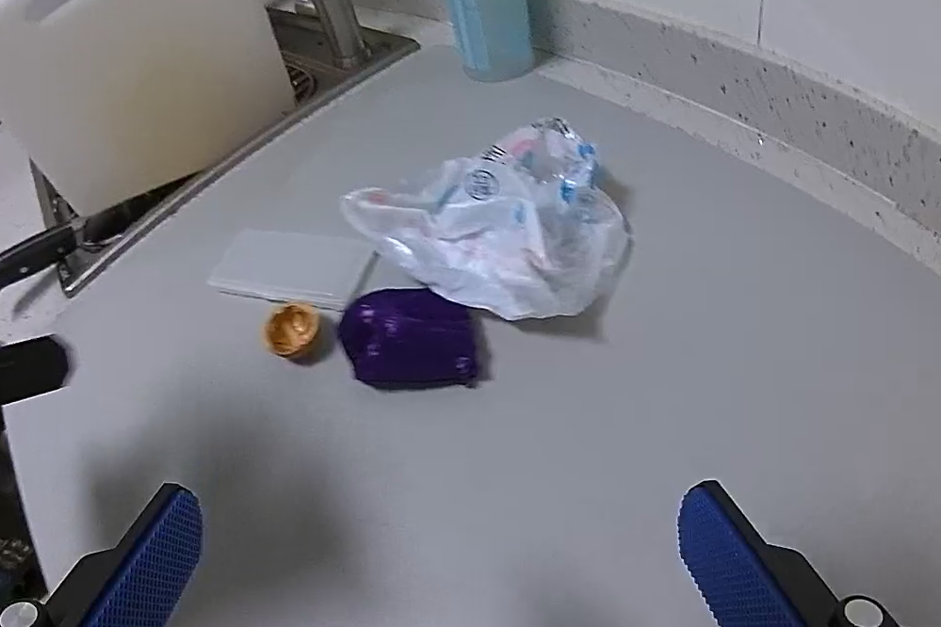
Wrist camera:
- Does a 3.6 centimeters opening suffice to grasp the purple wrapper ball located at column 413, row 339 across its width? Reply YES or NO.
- NO
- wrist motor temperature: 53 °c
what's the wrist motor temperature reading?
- the wrist motor is at 53 °c.
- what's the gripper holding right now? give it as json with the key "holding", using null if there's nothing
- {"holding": null}
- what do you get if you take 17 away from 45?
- 45 minus 17 is 28.
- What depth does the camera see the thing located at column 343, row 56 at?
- 52.4 centimeters
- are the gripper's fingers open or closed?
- the gripper is open, with its two fingers spread wide apart.
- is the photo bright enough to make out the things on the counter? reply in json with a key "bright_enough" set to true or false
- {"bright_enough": true}
